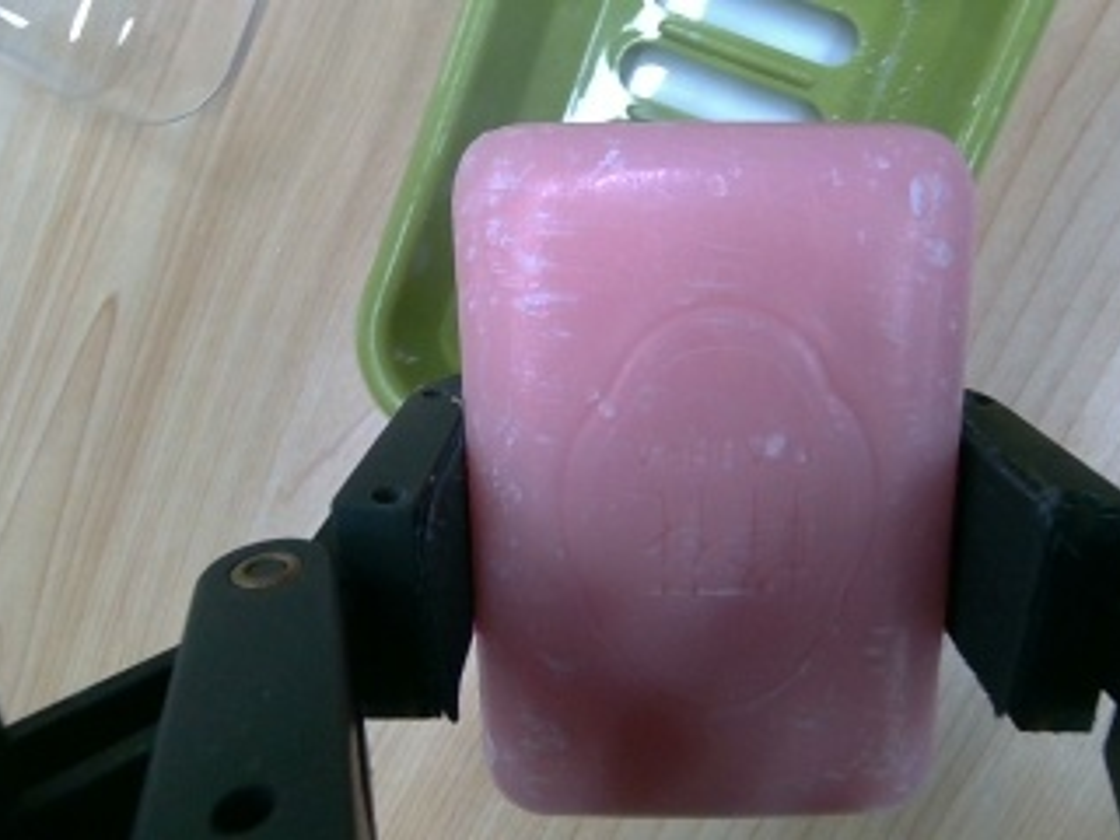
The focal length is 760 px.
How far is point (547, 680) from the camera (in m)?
0.07
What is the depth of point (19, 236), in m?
0.18
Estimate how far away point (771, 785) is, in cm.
7.7
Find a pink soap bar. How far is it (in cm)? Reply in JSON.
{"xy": [715, 271], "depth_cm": 6.5}
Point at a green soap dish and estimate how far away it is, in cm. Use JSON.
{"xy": [915, 61], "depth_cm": 13.3}
